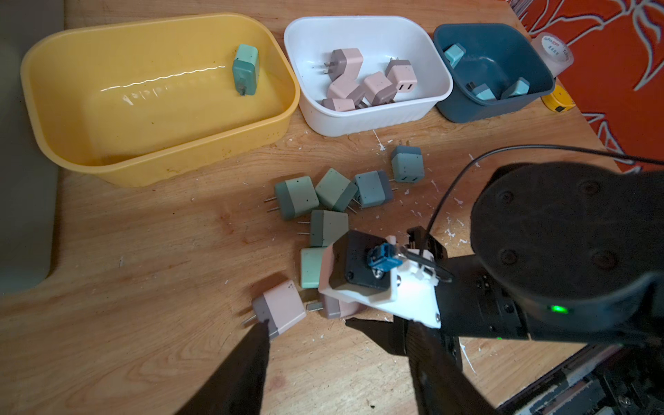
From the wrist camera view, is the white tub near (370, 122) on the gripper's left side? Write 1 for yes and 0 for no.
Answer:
0
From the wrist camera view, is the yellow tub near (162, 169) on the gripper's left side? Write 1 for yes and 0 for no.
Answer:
1
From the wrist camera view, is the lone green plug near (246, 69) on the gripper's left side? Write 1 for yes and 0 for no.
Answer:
1
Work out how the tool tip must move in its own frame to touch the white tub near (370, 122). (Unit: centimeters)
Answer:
5.1cm right / 3.0cm up / 28.7cm forward.
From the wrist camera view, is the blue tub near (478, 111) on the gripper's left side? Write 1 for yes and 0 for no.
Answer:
0
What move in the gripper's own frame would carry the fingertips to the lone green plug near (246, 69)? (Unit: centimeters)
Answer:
11.6cm left / 9.4cm up / 28.1cm forward.
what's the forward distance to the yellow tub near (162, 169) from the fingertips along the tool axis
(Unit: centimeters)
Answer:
Roughly 17.1cm.
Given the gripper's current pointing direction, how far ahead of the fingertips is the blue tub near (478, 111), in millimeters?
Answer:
Roughly 338mm.
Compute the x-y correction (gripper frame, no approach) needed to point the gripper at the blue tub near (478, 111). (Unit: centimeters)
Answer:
23.4cm right / 3.8cm up.
